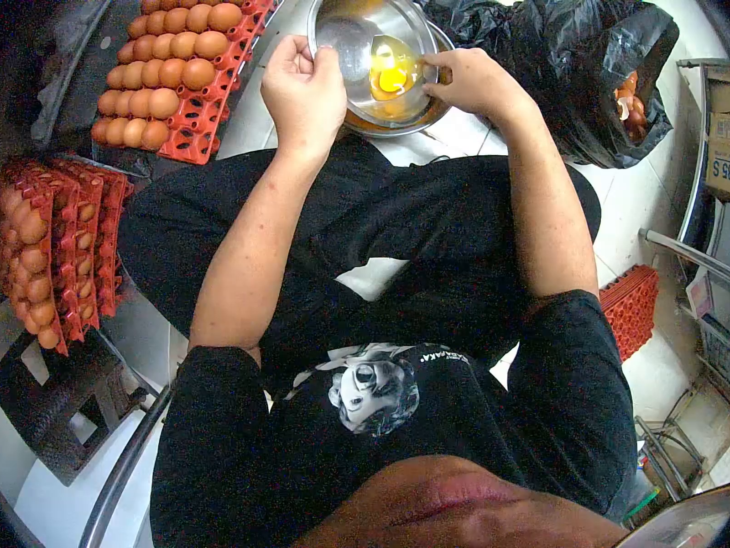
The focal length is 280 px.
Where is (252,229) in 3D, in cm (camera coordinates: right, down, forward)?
(-11.0, -4.3, 26.0)

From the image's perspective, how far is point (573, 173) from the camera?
0.326 m

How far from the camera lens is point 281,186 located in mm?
248

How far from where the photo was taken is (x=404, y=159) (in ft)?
1.640

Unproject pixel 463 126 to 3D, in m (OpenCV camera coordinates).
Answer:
(0.254, -0.384, 0.626)

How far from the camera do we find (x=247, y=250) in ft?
0.871

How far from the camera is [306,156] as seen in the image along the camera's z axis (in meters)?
0.243

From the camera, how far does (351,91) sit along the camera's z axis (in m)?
0.340

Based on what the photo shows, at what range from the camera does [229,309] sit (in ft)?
0.909

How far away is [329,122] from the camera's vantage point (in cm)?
23.4

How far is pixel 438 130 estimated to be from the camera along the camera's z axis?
0.594 m

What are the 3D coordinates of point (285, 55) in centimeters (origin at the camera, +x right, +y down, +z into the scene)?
(-7.6, -20.5, 19.8)

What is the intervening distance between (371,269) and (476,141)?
1.253 ft
